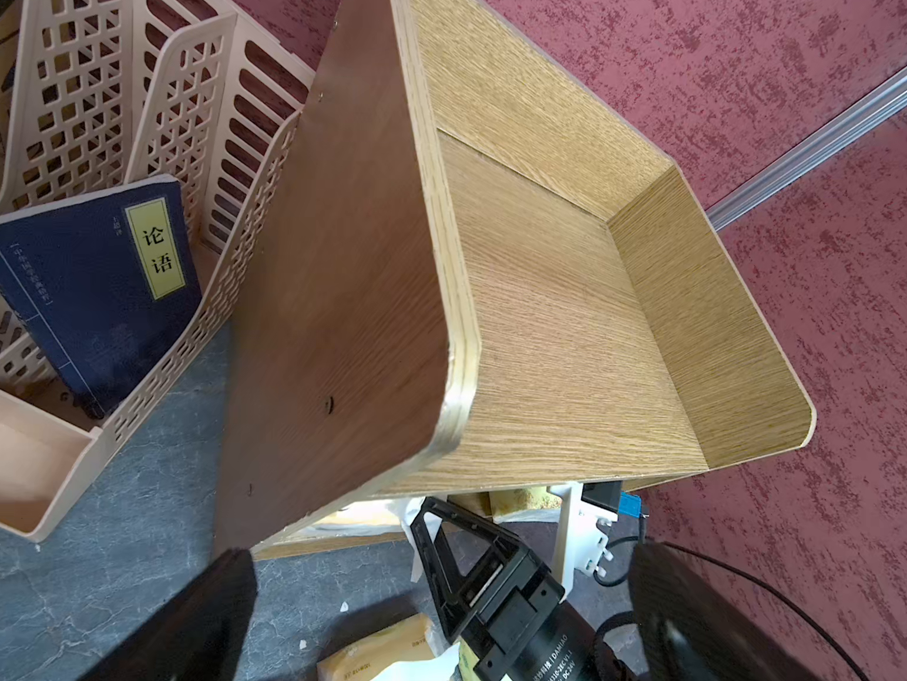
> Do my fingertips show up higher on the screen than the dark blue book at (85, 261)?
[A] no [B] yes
A
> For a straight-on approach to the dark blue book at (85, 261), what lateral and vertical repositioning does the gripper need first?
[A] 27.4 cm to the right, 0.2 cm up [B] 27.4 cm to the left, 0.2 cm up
B
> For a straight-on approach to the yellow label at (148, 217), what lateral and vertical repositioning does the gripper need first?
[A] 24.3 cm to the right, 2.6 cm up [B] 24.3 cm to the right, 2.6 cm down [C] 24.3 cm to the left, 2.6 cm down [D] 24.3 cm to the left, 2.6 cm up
D
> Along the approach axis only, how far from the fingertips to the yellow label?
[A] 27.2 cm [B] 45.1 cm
A
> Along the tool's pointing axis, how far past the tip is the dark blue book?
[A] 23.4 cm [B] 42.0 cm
A
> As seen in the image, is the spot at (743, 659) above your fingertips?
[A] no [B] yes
A
